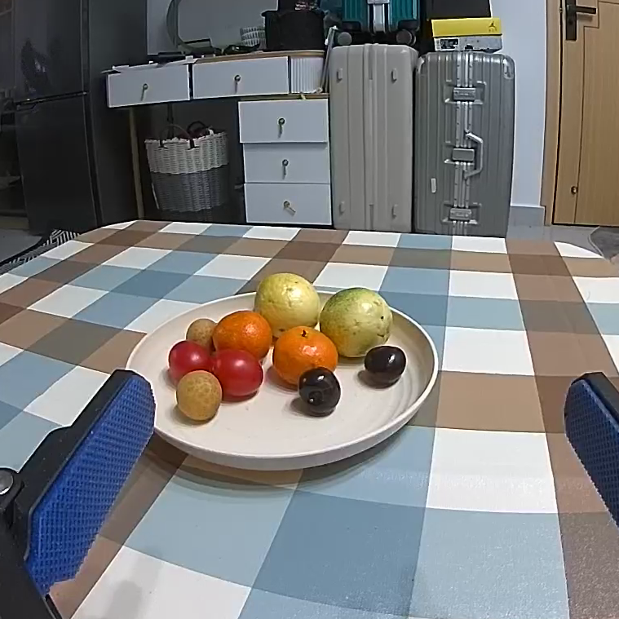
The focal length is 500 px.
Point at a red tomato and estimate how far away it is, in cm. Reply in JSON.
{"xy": [238, 371], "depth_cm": 29.0}
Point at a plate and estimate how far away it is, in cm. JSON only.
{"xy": [265, 430], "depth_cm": 27.0}
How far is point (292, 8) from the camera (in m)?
1.745
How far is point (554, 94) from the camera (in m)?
2.097
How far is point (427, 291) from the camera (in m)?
0.472
